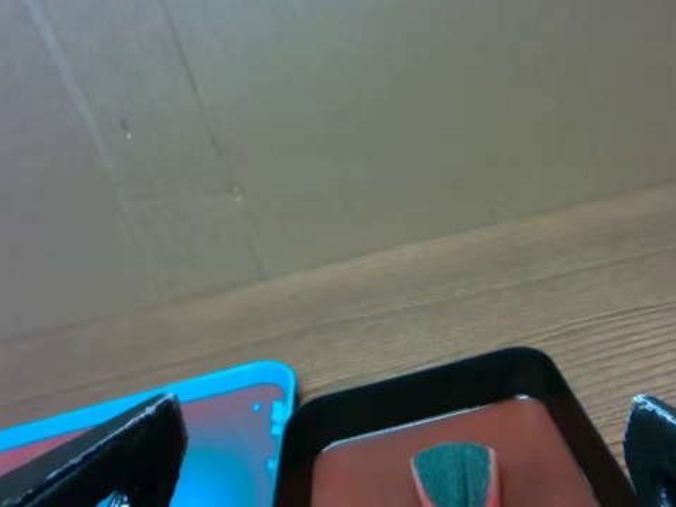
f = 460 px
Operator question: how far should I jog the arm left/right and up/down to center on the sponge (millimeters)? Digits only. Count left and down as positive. (-30, +154)
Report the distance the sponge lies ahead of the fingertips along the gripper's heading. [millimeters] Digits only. 119
